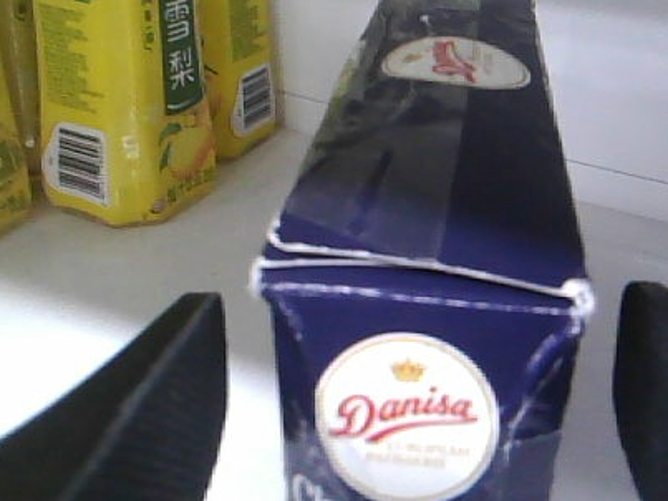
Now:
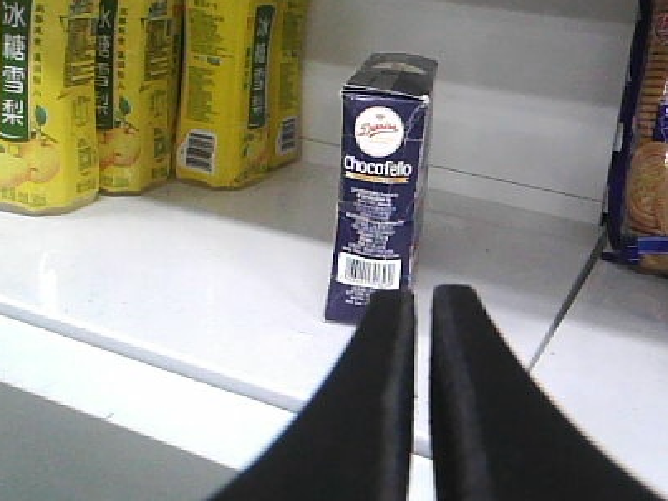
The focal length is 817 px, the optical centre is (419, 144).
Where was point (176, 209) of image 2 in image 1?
[21, 303]
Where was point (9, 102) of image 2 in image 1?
out of view
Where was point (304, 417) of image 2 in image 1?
on the gripper
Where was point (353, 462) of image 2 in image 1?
on the gripper
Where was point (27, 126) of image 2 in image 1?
out of view
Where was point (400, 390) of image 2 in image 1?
on the gripper
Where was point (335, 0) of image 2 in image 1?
out of view
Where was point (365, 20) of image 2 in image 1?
out of view
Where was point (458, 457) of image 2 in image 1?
on the gripper
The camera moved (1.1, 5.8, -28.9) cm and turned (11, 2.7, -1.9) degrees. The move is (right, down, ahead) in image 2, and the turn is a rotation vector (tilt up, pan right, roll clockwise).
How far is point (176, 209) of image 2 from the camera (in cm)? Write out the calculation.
In image 1: (21, 303)
Lens distortion: small
With the camera's turn undone = (21, 303) rotated by (-11, -2.7, 1.9) degrees = (-61, 465)
Parallax in y = 465 − 209 = 256 px
Pixels from centre = 465 − 144 = 321 px
Depth = (focal length × move down − pixels from centre × move ahead) ÷ parallax = (817 × 5.8 − 321 × (-28.9)) ÷ 256 = (4738.6 − (-9276.9)) ÷ 256 = 14015.5 ÷ 256 = 54.7 cm
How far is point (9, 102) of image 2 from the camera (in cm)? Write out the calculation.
In image 1: out of view, so can't triangulate
Depth by eye ≈ 49.5 cm
